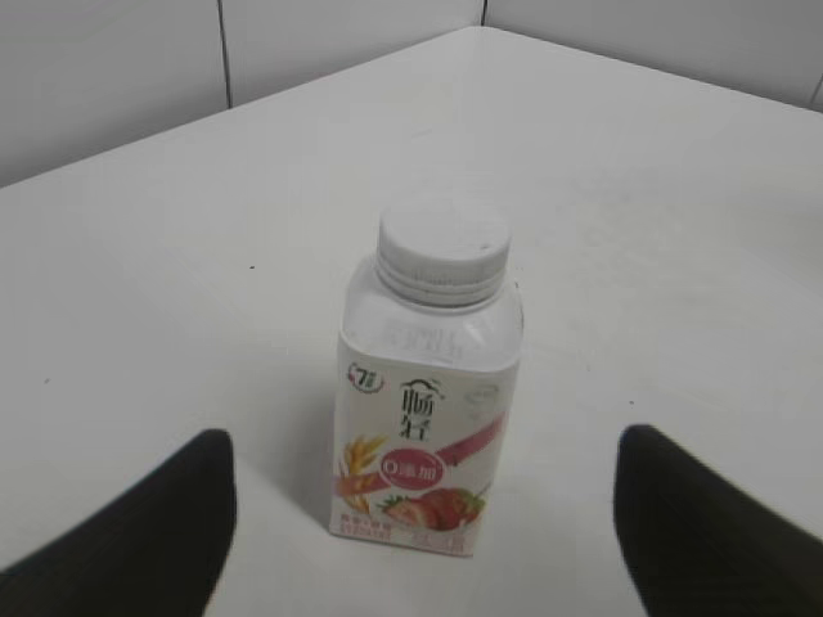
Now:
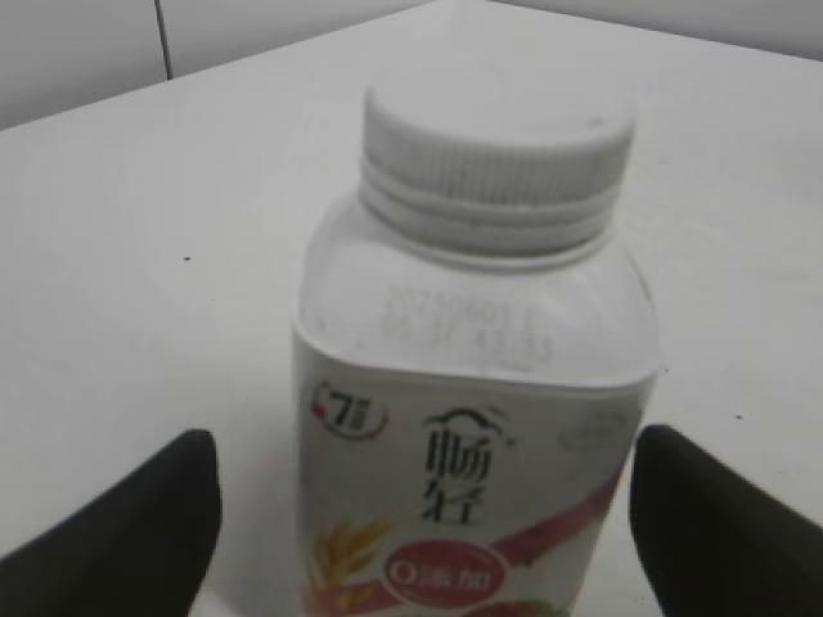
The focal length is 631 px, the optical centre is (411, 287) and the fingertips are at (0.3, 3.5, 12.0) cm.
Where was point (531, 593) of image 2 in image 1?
[458, 483]
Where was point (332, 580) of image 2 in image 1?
[353, 471]
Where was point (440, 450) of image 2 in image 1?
[409, 400]
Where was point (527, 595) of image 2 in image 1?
[456, 484]
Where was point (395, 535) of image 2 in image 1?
[386, 445]
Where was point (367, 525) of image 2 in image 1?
[372, 438]
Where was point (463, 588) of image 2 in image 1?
[421, 477]
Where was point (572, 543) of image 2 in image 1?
[478, 454]
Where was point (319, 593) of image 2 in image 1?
[345, 479]
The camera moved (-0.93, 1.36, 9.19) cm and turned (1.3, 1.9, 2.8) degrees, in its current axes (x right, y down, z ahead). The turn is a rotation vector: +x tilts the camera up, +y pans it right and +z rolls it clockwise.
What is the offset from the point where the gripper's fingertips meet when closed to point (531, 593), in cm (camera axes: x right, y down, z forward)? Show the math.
Same point in image 1: (458, 483)
Lens distortion: small
Without the rotation = (458, 483) rotated by (-1.3, -1.9, -2.8) degrees = (447, 496)
Disparity in y = 496 - 593 = -97 px
Pixels from centre = 496 - 287 = 209 px
Depth = (focal length · move down - pixels from centre · move ahead) / disparity = (631 · 1.36 - 209 · 9.19) / (-97) = (858.16 - 1920.71) / (-97) = -1062.55 / (-97) = 11.0 cm
Right of the camera = (x - centre x) · depth / focal length = (531 - 411) · 11.0 / 631 = 2.1 cm
Down from the camera = (y - centre y) · depth / focal length = (593 - 287) · 11.0 / 631 = 5.3 cm
From the fingertips = (right, down, depth) - fingertips = (2.1, 5.3, 11.0) - (0.3, 3.5, 12.0) = (1.8, 1.8, -1.0) cm
Is that point where the fingertips would close? maybe
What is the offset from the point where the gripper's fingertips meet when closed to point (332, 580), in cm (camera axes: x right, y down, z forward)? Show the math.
Same point in image 1: (353, 471)
Lens distortion: small
Without the rotation = (353, 471) rotated by (-1.3, -1.9, -2.8) degrees = (341, 490)
Disparity in y = 490 - 580 = -90 px
Pixels from centre = 490 - 287 = 203 px
Depth = (focal length · move down - pixels from centre · move ahead) / disparity = (631 · 1.36 - 203 · 9.19) / (-90) = (858.16 - 1865.57) / (-90) = -1007.41 / (-90) = 11.2 cm
Right of the camera = (x - centre x) · depth / focal length = (332 - 411) · 11.2 / 631 = -1.4 cm
Down from the camera = (y - centre y) · depth / focal length = (580 - 287) · 11.2 / 631 = 5.2 cm
From the fingertips = (right, down, depth) - fingertips = (-1.4, 5.2, 11.2) - (0.3, 3.5, 12.0) = (-1.7, 1.7, -0.8) cm
Is that point where the fingertips would close? maybe
